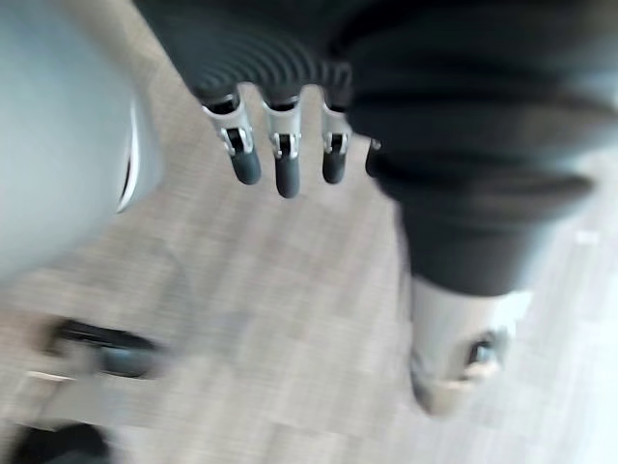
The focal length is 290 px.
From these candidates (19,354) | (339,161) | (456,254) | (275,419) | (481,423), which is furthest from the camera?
(481,423)

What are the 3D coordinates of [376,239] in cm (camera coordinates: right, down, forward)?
(15.8, -0.3, 78.7)

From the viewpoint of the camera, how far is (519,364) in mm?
1100

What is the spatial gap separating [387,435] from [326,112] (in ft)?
2.986

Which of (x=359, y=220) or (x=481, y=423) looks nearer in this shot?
(x=359, y=220)

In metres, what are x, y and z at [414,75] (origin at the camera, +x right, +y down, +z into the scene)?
(0.017, -0.028, 0.051)

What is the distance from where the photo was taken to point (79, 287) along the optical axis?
493 millimetres

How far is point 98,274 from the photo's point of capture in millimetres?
505

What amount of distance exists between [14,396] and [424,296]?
659 millimetres

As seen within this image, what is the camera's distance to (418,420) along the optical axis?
2.807 feet

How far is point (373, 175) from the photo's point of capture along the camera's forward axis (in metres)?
0.071

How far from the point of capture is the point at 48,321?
472 millimetres

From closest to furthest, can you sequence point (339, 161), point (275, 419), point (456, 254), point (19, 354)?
point (456, 254) < point (339, 161) < point (19, 354) < point (275, 419)

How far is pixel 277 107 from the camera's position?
14.5cm

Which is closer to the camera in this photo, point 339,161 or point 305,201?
point 339,161

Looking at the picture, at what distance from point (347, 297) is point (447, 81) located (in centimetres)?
71.7

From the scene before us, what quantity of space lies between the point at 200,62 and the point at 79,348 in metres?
0.590

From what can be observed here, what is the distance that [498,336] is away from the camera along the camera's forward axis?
81 millimetres

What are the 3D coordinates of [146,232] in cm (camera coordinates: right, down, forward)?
(-31.2, -1.4, 53.7)

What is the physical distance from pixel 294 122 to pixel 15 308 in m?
0.570

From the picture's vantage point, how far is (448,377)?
0.313 ft

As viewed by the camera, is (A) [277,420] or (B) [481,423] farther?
(B) [481,423]

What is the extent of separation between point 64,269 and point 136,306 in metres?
0.125
